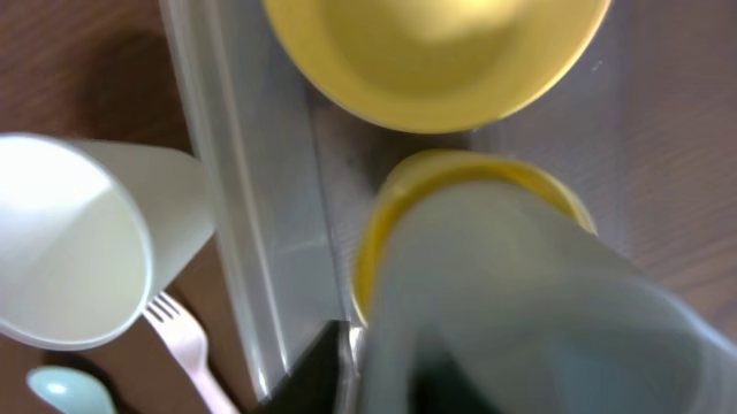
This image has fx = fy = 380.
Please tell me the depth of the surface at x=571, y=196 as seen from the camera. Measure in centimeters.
19.4 cm.
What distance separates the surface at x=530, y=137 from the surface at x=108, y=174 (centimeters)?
18.4 cm.
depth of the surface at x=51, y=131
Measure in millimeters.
199 mm.
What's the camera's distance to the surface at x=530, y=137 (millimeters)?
193 mm.
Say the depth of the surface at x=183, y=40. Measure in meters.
0.187 m.
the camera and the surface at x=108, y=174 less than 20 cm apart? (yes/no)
Yes.
